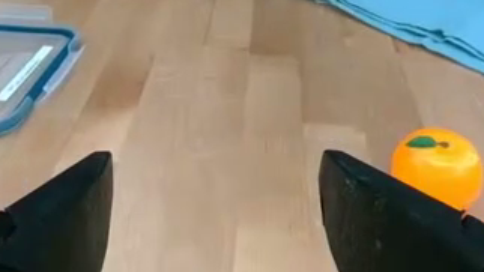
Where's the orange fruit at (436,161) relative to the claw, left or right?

right

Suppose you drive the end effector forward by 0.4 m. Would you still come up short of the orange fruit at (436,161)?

no

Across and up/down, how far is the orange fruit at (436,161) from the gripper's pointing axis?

right by 0.149 m, then down by 0.084 m

